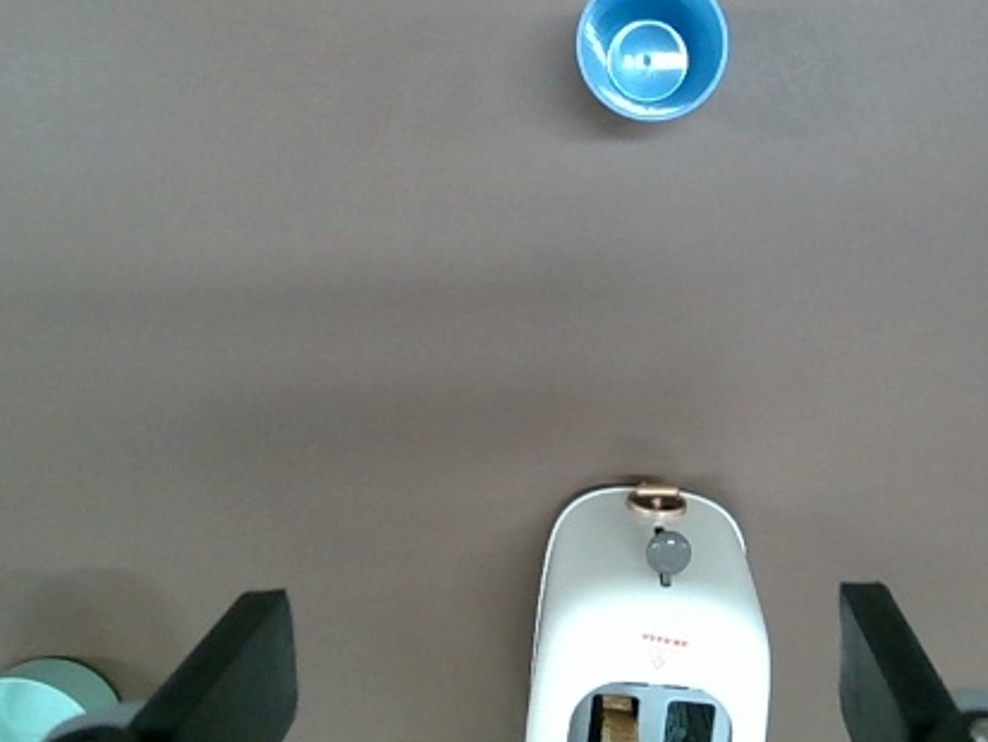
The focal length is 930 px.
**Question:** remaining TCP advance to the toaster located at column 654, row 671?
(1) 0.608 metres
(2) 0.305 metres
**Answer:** 2

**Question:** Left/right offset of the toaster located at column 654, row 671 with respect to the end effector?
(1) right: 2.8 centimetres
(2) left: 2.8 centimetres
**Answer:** 1

